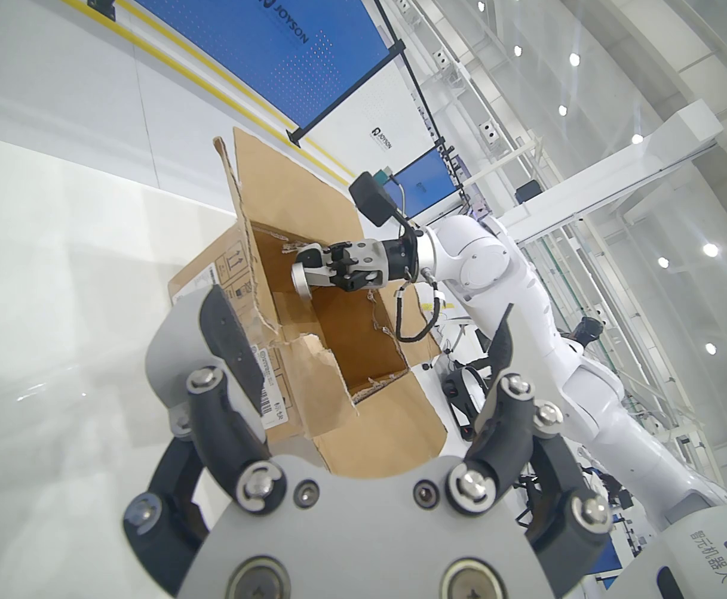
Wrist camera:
which nearer the spot at (204, 494) vs the spot at (453, 10): the spot at (204, 494)
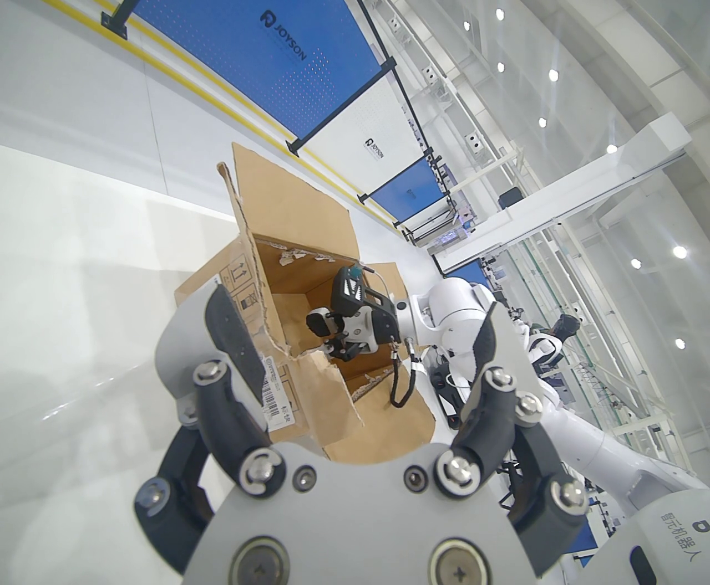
which nearer the spot at (144, 300) vs the spot at (223, 69): the spot at (144, 300)
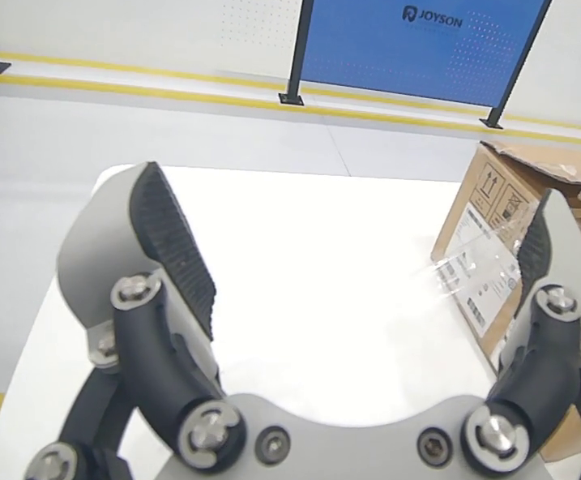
which nearer the spot at (158, 333) vs the spot at (553, 52): the spot at (158, 333)
